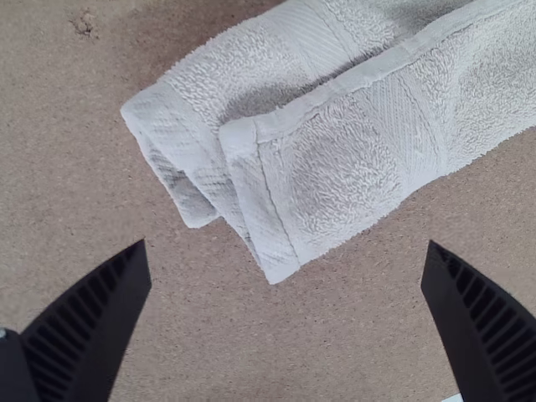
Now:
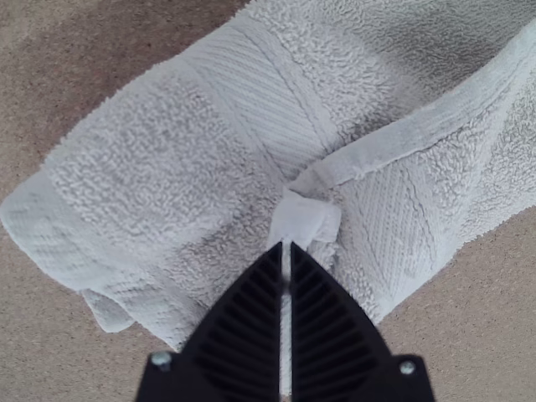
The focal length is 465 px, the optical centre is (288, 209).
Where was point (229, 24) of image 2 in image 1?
[290, 0]
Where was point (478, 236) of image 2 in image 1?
[481, 155]
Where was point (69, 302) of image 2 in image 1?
[157, 214]
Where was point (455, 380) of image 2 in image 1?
hidden
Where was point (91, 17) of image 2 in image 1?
out of view
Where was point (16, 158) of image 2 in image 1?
[122, 96]
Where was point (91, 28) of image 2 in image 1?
[188, 4]
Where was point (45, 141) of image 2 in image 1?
[148, 82]
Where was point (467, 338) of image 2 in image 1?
[485, 252]
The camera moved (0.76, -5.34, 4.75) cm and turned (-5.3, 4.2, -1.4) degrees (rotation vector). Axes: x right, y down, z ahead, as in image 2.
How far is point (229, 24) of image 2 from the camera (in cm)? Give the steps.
Same point in image 1: (290, 0)
Lens distortion: too large to triangulate
Depth by eye ≈ 12.7 cm
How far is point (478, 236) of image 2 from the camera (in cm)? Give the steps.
Same point in image 1: (481, 155)
Lens distortion: too large to triangulate
Depth by eye ≈ 16.8 cm
